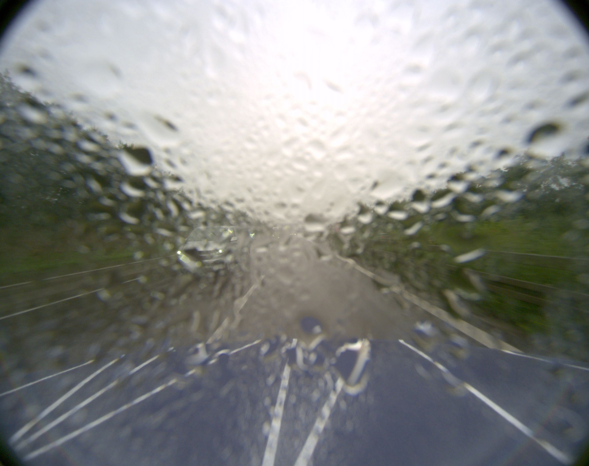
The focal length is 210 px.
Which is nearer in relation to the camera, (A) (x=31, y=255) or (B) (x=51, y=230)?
(A) (x=31, y=255)

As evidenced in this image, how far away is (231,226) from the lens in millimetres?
58689

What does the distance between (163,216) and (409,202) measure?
5833 centimetres

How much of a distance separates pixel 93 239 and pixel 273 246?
625 inches

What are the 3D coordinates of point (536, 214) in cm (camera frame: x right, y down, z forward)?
(2965, -258, 2549)

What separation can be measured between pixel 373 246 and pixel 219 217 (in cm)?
5042

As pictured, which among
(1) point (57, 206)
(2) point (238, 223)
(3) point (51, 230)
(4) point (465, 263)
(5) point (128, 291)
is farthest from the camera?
(2) point (238, 223)

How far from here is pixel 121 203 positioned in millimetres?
25866

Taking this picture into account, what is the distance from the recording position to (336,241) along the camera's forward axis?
1906 cm

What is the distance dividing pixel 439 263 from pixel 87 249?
77.6ft

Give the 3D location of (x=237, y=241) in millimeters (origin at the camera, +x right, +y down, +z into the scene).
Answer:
(-2507, 282, 8912)

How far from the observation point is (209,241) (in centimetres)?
782

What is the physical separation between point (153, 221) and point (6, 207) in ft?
44.3

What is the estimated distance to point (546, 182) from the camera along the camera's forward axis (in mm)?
27719

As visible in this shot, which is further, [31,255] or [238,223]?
[238,223]

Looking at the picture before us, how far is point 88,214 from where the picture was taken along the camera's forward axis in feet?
70.4

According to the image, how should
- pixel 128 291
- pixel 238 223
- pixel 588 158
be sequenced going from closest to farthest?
1. pixel 128 291
2. pixel 588 158
3. pixel 238 223

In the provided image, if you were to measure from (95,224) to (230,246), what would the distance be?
20.0 metres

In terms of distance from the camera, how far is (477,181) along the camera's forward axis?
35.3 m

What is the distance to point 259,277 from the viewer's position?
7684mm

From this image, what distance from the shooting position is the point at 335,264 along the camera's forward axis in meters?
10.7

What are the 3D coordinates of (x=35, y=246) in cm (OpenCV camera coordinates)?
(-1781, 78, 1418)

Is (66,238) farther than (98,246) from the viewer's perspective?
No
